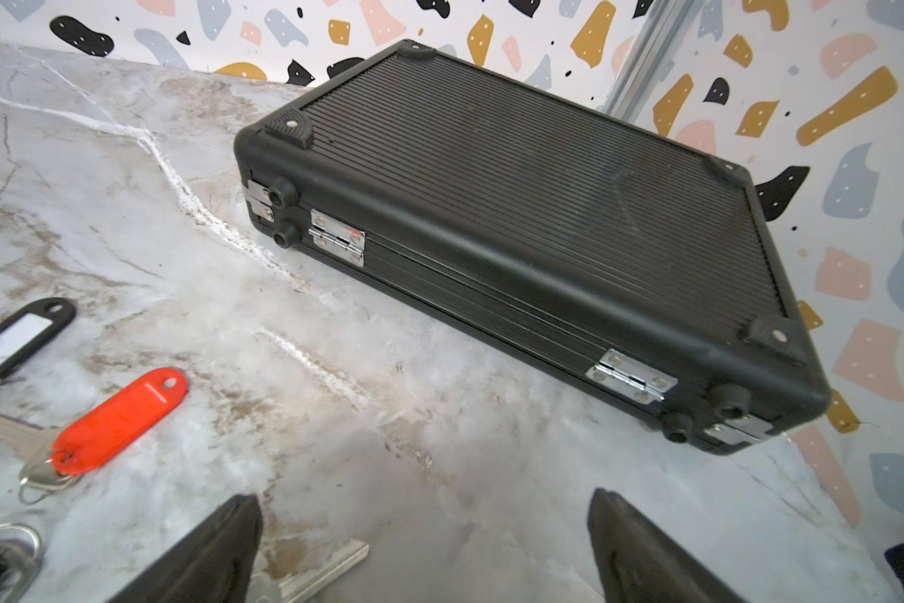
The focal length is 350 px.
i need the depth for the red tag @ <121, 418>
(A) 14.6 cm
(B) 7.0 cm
A
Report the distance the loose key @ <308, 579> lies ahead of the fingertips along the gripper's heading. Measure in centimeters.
1.1 cm.
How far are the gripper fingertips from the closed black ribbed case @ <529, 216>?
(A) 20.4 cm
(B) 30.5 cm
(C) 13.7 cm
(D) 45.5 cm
C
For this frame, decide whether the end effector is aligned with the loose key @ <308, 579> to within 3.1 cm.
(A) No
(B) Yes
A
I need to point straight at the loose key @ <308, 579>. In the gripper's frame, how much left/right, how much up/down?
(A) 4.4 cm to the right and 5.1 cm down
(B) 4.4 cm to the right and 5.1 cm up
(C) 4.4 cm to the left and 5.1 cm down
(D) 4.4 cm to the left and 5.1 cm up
C
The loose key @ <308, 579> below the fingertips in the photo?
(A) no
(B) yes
B
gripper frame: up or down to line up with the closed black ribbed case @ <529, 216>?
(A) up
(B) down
A
